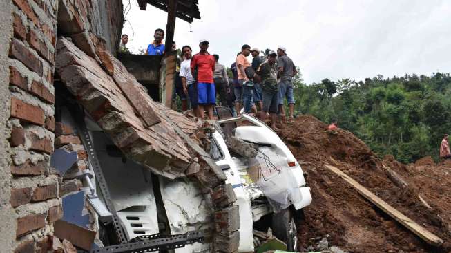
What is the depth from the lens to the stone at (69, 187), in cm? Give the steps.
Edge pixels: (58, 192), (81, 183)
Actual size across the line of sight ≈ 15.4 cm
Apparent size = √((81 − 58)² + (192 − 183)²) = 25 px
Focal length ≈ 430 px
Distance from the camera = focal length × actual size ÷ apparent size = 430 × 15.4 ÷ 25 = 264.9 cm
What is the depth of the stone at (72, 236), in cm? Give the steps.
Edge pixels: (53, 227), (93, 242)
Actual size across the line of sight ≈ 25.3 cm
Apparent size = √((93 − 53)² + (242 − 227)²) = 43 px
Distance from the camera = focal length × actual size ÷ apparent size = 430 × 25.3 ÷ 43 = 253.0 cm
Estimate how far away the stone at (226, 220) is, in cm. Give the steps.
Edge pixels: (229, 206), (229, 232)
Actual size across the line of sight ≈ 26.6 cm
Apparent size = 232 − 206 = 26 px
Distance from the camera = focal length × actual size ÷ apparent size = 430 × 26.6 ÷ 26 = 439.9 cm
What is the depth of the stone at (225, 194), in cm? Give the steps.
Edge pixels: (211, 200), (234, 192)
Actual size across the line of sight ≈ 24.3 cm
Apparent size = √((234 − 211)² + (200 − 192)²) = 24 px
Distance from the camera = focal length × actual size ÷ apparent size = 430 × 24.3 ÷ 24 = 435.4 cm
